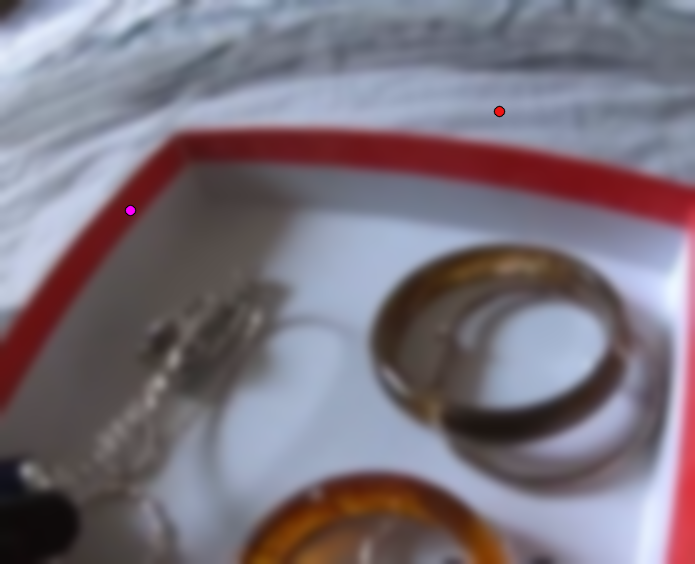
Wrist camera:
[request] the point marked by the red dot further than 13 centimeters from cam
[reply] Yes
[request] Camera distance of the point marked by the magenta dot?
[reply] 21.6 centimeters
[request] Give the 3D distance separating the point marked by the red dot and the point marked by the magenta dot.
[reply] 17.2 centimeters
